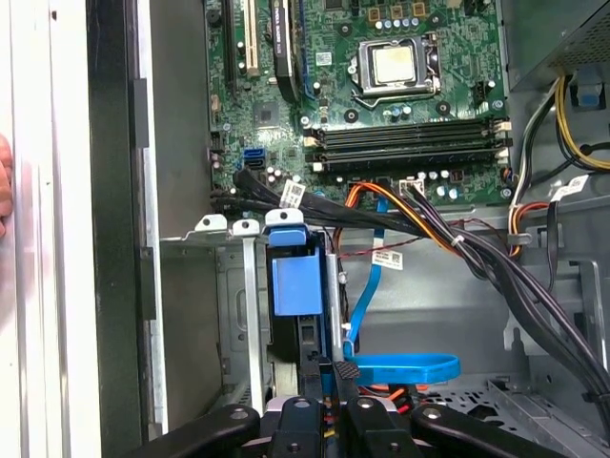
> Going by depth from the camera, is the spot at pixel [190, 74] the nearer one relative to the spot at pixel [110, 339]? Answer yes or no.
No.
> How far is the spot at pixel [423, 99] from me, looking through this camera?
Roughly 0.31 meters.
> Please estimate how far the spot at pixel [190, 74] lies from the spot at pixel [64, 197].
Roughly 0.18 meters.
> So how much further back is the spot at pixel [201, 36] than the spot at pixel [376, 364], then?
Roughly 0.15 meters.
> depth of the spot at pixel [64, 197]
Roughly 0.35 meters.
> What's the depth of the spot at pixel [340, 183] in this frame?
Roughly 0.31 meters.
